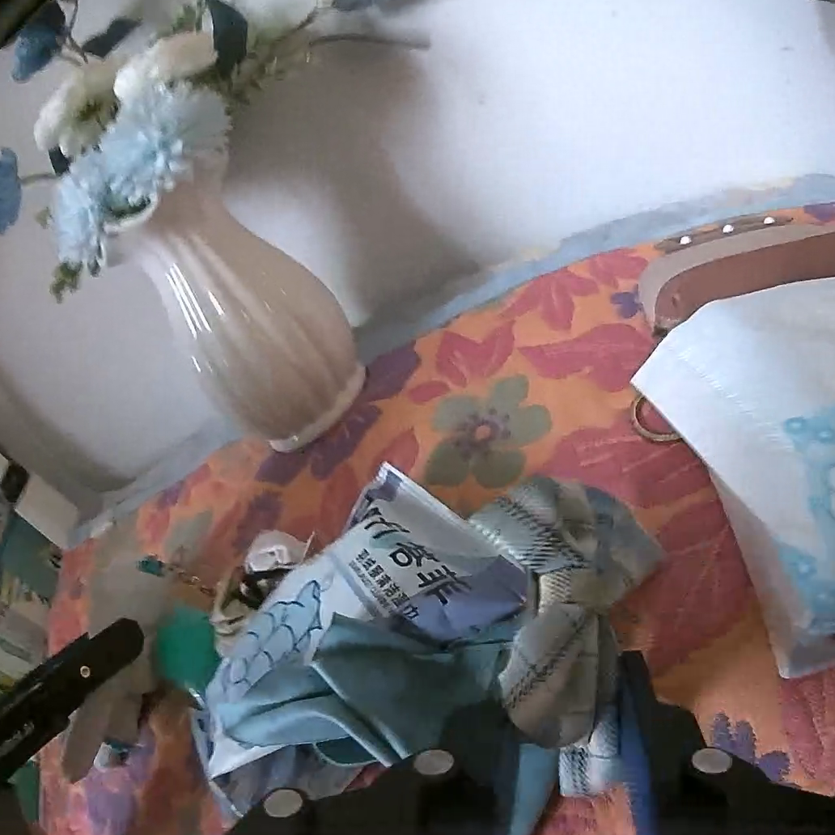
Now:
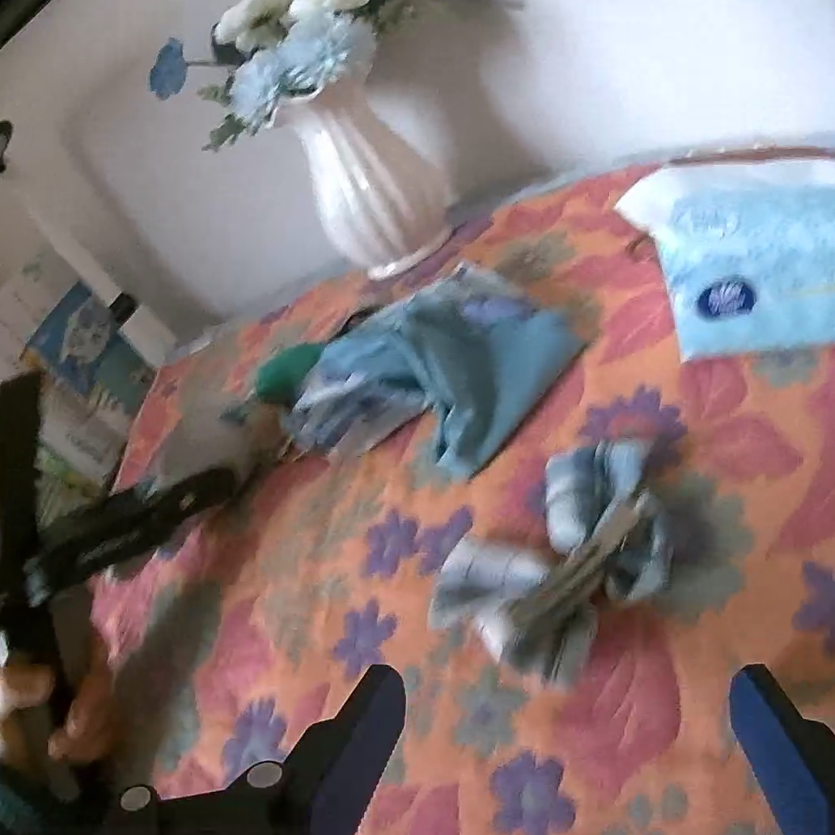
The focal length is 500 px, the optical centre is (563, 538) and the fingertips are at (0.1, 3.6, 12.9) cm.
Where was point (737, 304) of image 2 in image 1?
out of view
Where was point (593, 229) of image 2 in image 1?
[564, 373]
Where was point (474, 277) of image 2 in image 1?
[411, 503]
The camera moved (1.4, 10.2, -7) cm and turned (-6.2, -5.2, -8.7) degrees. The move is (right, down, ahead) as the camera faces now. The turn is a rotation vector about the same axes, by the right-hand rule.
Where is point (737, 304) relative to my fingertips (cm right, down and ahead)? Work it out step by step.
In image 1: out of view, so can't triangulate
Estimated depth ≈ 15.5 cm
Right of the camera ≈ 6.1 cm
Down from the camera ≈ -8.3 cm
Offset = (right, down, depth) - fingertips = (6.1, -8.3, 15.5) - (0.1, 3.6, 12.9) = (6.0, -11.9, 2.6) cm
Between the fingers? no
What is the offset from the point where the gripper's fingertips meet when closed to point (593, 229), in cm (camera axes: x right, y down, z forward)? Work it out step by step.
In image 1: (564, 373)
Lens distortion: too large to triangulate
Estimated depth ≈ 26.9 cm
Right of the camera ≈ 1.8 cm
Down from the camera ≈ -19.4 cm
Offset = (right, down, depth) - fingertips = (1.8, -19.4, 26.9) - (0.1, 3.6, 12.9) = (1.7, -23.0, 14.0) cm
Between the fingers? no
